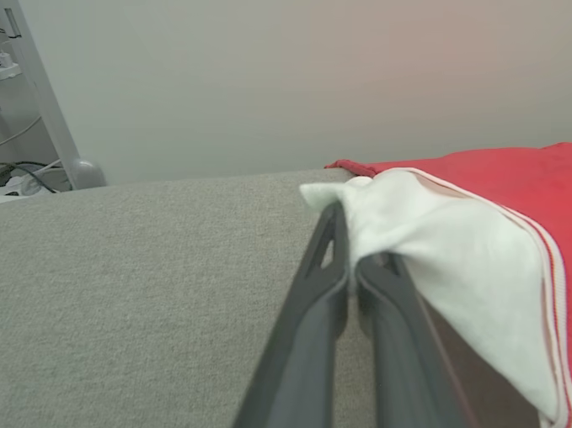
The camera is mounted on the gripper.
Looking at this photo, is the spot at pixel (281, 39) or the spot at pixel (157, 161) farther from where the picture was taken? The spot at pixel (157, 161)
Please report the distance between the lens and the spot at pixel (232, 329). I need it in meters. Approximately 0.240 m
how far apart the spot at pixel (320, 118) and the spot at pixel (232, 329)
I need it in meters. Approximately 0.413 m
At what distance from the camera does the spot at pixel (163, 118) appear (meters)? Approximately 0.586 m
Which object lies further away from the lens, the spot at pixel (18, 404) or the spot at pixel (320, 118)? The spot at pixel (320, 118)
